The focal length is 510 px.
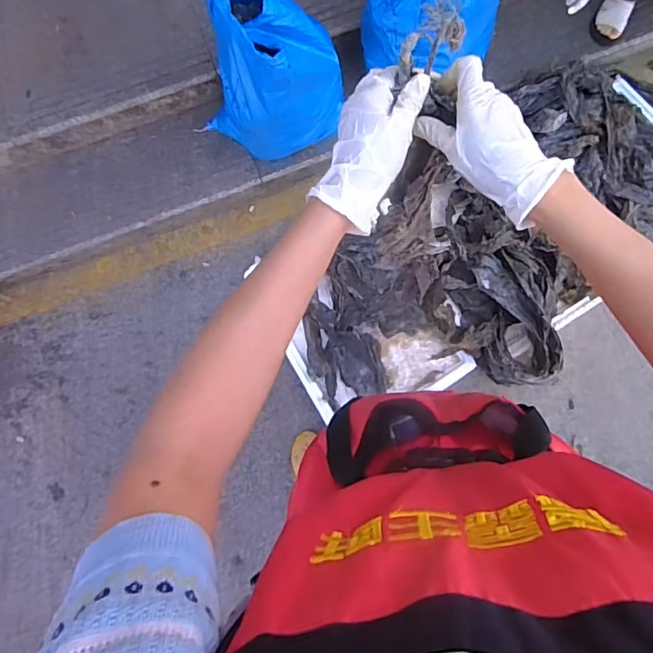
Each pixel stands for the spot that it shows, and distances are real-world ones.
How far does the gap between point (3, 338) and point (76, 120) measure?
2.306 feet

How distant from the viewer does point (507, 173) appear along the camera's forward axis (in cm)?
36.0

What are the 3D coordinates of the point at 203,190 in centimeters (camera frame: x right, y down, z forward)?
(-36.2, -41.9, 150.3)

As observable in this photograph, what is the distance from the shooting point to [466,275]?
1395mm

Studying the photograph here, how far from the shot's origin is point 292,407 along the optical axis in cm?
154.2

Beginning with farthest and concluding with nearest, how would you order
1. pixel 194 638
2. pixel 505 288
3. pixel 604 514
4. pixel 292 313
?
pixel 505 288 → pixel 292 313 → pixel 604 514 → pixel 194 638

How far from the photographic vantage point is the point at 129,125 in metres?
1.506

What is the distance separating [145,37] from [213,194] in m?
0.489

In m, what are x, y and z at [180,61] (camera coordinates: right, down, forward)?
(-0.415, -0.766, 1.384)

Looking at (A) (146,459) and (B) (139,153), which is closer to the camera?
(A) (146,459)

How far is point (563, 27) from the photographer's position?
138.8cm

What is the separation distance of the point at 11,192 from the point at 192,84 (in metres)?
0.636

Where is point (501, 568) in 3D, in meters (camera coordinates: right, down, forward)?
(0.092, 0.121, 0.278)

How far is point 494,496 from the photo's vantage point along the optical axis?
0.351 m

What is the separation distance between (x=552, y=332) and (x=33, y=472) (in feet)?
5.005

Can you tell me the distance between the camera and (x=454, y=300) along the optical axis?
1.443m

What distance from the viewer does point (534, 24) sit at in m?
1.395

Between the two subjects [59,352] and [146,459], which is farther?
[59,352]

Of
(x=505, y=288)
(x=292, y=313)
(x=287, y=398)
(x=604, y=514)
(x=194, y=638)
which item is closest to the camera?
(x=194, y=638)

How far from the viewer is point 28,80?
1460 millimetres

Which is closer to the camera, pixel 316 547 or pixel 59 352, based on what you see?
pixel 316 547

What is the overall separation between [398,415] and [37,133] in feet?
4.627

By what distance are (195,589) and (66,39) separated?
1688 millimetres
